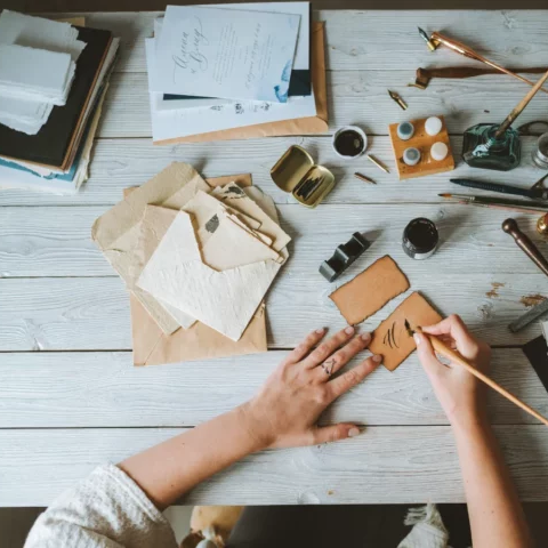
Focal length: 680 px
max dimension of the kraft envelope at (281, 126):
21 cm
distance from the kraft envelope at (281, 126) to the calligraphy pen at (482, 378):
36 cm
